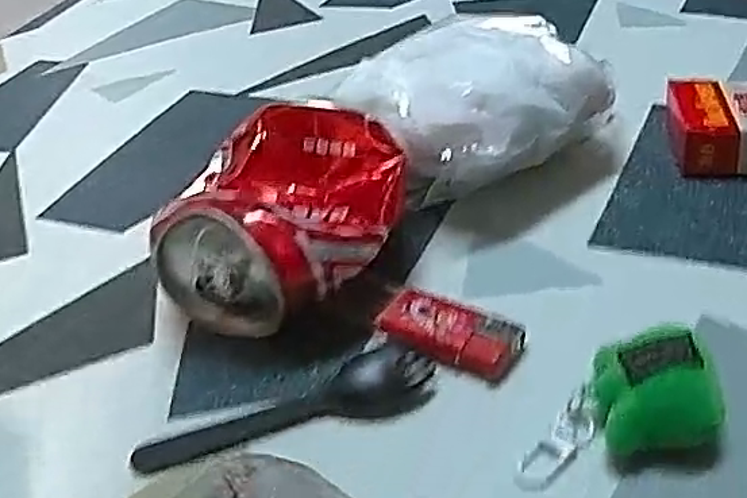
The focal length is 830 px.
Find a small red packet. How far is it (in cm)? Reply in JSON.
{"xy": [445, 334], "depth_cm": 27.4}
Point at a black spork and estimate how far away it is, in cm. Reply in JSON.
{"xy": [280, 415], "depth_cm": 27.1}
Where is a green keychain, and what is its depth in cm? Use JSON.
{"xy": [658, 394], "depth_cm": 22.2}
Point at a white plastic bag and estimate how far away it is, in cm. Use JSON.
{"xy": [482, 104], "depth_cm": 31.0}
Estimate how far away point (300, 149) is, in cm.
32.3
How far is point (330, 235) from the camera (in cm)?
27.6
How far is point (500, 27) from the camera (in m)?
0.34
